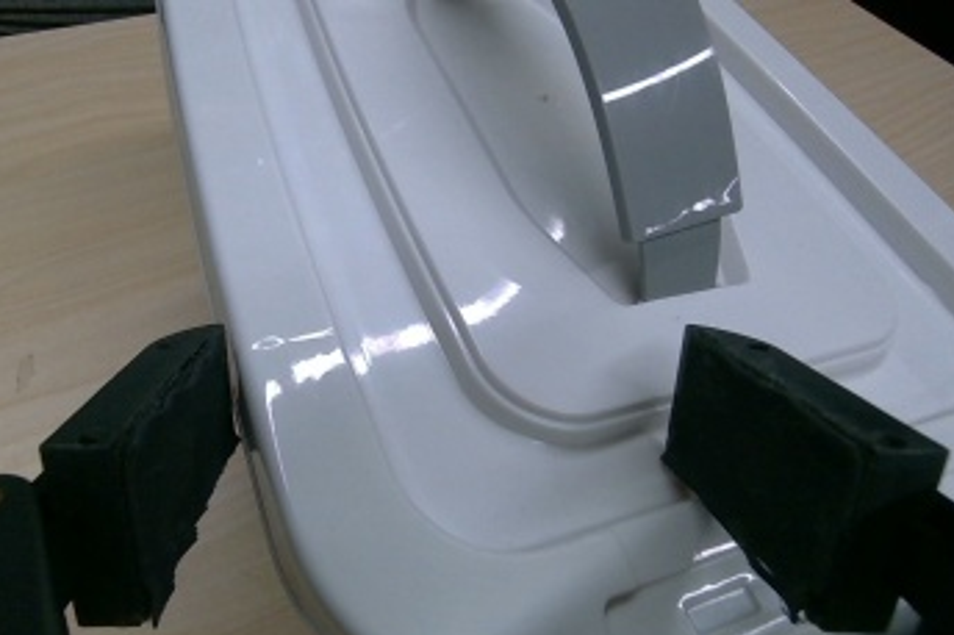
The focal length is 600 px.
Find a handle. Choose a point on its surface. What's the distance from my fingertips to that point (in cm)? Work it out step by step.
Where the fingertips would meet: pixel (450, 373), depth ≈ 11.4 cm
Handle: pixel (658, 126), depth ≈ 12.3 cm
Ahead = object depth - fingertip depth = 12.3 - 11.4 = 0.9 cm
Right of the fingertips ≈ 4.3 cm
Down from the fingertips ≈ -5.0 cm
Distance = √(ahead² + right² + down²) = √(0.9² + 4.3² + (-5.0)²) = 6.7 cm
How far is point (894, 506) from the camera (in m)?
0.066
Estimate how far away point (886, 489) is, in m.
0.066
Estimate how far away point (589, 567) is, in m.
0.090
